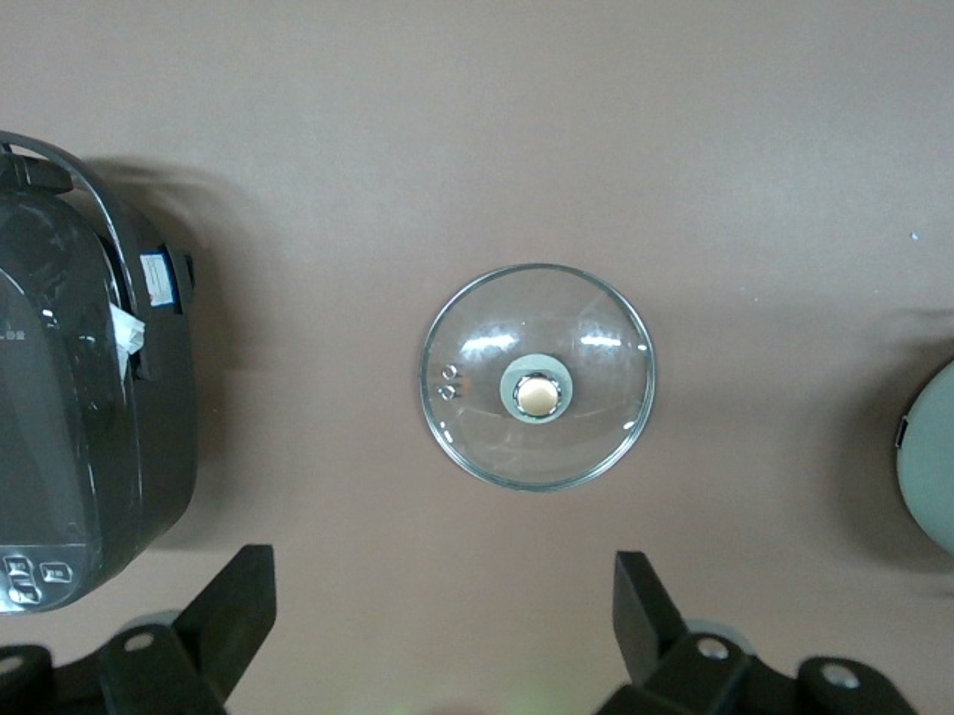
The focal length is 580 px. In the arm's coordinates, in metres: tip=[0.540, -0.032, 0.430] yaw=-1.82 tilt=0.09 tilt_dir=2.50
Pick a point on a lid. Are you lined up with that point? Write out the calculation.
Lid: at (538, 361)
Spot straight below the gripper: (486, 352)
Gap right in the image: about 0.052 m
Gap up in the image: about -0.005 m
Image right, in the arm's axes = (cos(yaw), sin(yaw)) = (cos(-1.82), sin(-1.82)) = (-0.247, -0.969)
Image up, in the arm's axes = (-sin(yaw), cos(yaw)) = (0.969, -0.247)
Move = gap right * image right + gap up * image up = 0.052 * (-0.247, -0.969) + (-0.005) * (0.969, -0.247) = (-0.018, -0.049) m
Target = tip + move = (0.540, -0.032) + (-0.018, -0.049) = (0.522, -0.081) m
Length of the move = sqrt((-0.018)^2 + (-0.049)^2) = 0.052 m
Lined up (within 0.02 m)? 0.052 >= 0.02, so no
